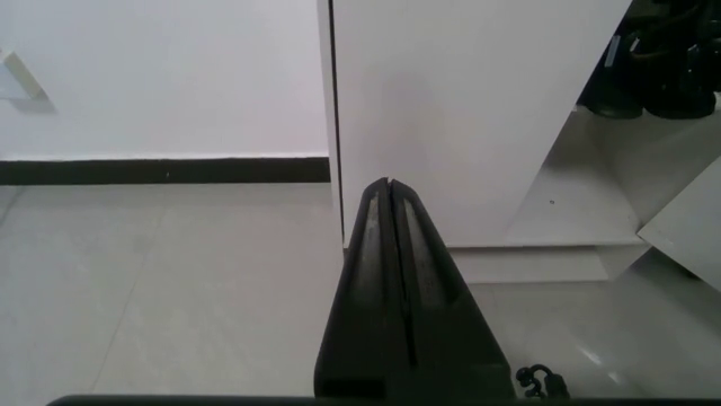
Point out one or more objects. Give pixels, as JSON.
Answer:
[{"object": "slippers", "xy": [658, 62]}]

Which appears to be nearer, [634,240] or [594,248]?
[634,240]

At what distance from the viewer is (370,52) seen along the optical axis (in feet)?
1.138

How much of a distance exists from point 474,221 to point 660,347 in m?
0.451

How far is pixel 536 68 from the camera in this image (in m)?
0.364

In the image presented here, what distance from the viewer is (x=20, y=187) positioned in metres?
0.829

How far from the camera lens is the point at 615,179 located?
0.677 metres

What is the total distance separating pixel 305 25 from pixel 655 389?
0.847 metres

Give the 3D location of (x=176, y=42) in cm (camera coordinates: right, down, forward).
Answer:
(-30.9, -28.5, 61.8)

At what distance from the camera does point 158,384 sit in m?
0.601

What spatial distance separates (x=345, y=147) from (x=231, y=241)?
1.413 feet

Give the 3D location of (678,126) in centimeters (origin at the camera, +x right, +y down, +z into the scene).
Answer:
(48.5, -12.4, 54.0)

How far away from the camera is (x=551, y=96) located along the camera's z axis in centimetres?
38.9

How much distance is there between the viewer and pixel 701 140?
19.86 inches

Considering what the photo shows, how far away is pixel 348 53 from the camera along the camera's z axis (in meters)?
0.346

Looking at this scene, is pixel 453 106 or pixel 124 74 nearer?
pixel 453 106

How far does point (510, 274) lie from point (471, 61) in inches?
19.53

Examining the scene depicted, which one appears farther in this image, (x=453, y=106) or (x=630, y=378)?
(x=630, y=378)
